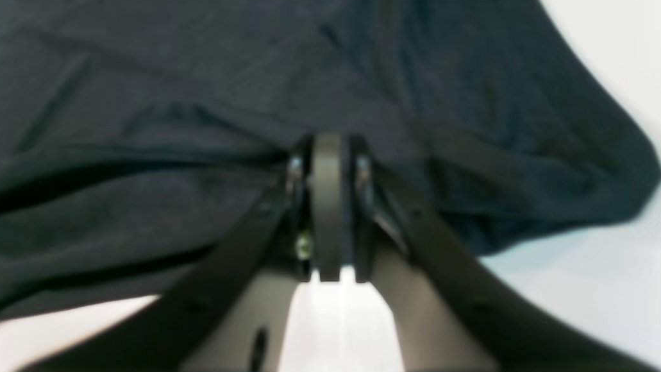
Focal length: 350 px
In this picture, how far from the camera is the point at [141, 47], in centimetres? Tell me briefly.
The distance from the camera to the point at [141, 47] is 21.3cm.
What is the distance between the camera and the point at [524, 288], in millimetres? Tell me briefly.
In this image, the depth of the point at [524, 288] is roughly 131mm.
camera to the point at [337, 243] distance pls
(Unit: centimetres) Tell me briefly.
The point at [337, 243] lies at roughly 9.8cm from the camera.
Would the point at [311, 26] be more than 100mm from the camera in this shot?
yes
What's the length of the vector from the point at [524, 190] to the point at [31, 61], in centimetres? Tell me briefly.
A straight line from the point at [524, 190] to the point at [31, 61] would be 29.9cm long.
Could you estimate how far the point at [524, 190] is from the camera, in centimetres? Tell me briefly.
The estimated depth of the point at [524, 190] from the camera is 12.7cm.
